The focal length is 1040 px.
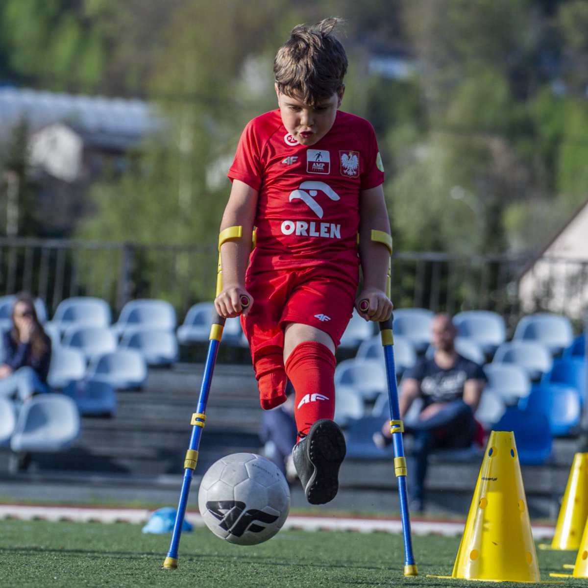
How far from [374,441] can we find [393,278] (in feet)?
17.2

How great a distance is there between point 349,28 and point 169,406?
24.1ft

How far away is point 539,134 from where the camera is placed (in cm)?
7600

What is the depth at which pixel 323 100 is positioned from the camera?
13.2 feet

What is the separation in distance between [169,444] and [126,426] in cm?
52

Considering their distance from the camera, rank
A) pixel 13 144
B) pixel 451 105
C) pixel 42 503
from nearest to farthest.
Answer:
1. pixel 42 503
2. pixel 13 144
3. pixel 451 105

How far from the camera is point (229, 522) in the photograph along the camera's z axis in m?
3.95

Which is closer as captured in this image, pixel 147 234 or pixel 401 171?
pixel 147 234

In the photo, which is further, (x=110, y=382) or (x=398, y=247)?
(x=398, y=247)

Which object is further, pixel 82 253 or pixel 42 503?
pixel 82 253

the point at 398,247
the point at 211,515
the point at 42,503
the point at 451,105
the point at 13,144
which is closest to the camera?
the point at 211,515

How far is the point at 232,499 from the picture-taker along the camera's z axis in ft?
13.0

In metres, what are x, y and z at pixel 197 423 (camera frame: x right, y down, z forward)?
(-0.38, 0.52, 4.15)

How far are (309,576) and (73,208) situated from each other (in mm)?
52933

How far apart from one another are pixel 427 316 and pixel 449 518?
426cm

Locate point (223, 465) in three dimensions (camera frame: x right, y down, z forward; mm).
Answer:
(-278, 675, 4094)

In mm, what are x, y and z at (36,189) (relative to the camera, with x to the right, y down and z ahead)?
(-6746, -2728, 27297)

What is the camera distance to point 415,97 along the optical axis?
247 feet

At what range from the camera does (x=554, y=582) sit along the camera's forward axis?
13.4 ft

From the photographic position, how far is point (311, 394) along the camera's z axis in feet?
12.8

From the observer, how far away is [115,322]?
45.8 feet

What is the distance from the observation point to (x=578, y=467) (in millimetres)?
6344

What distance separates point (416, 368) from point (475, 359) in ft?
7.08
